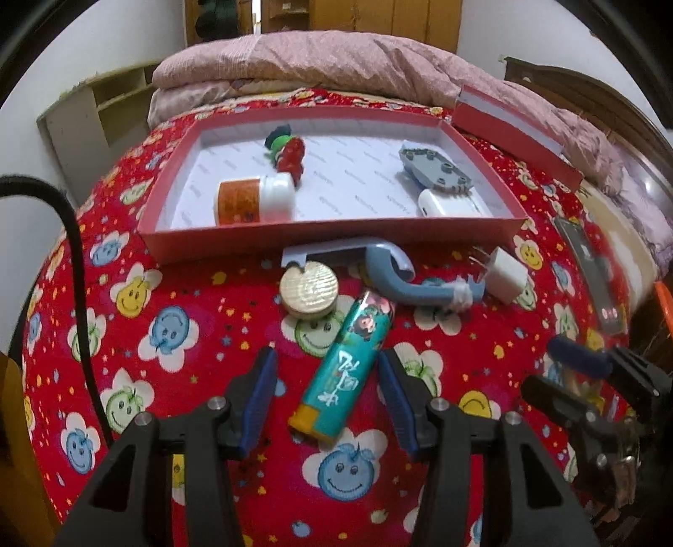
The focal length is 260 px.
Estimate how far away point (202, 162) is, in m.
0.209
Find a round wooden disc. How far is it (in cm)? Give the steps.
Position in the image: (309, 293)
Edges: (279, 290), (338, 290)
Size in pixels = 338 - 279 = 59 px
Physical size ≈ 3.0 cm
Depth = focal length × physical size / size in pixels = 260 × 3.0 / 59 = 13.2 cm
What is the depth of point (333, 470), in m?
0.098
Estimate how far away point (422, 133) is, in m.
0.250
